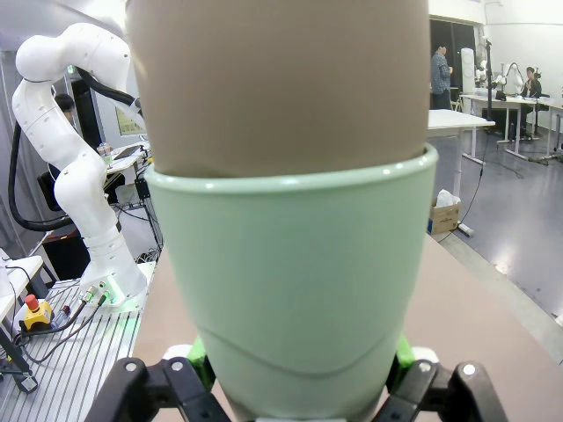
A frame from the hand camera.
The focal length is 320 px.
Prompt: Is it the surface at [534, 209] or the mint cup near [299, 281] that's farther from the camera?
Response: Probably the surface at [534, 209].

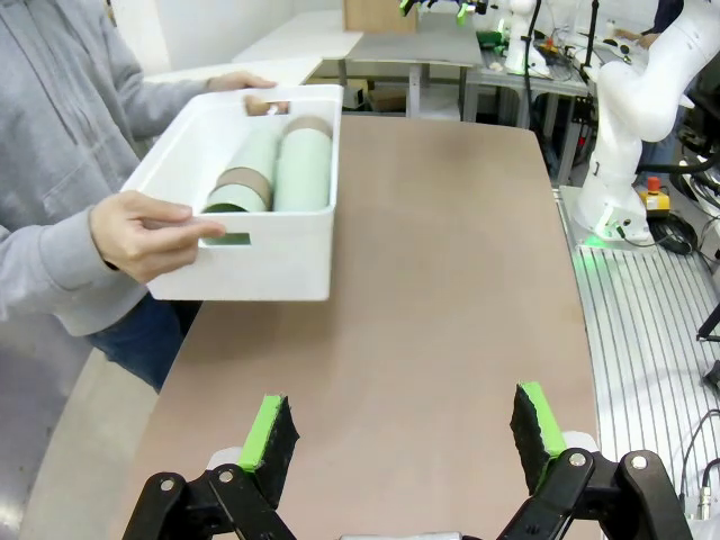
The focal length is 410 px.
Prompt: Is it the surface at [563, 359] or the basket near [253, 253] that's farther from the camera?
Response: Probably the surface at [563, 359].

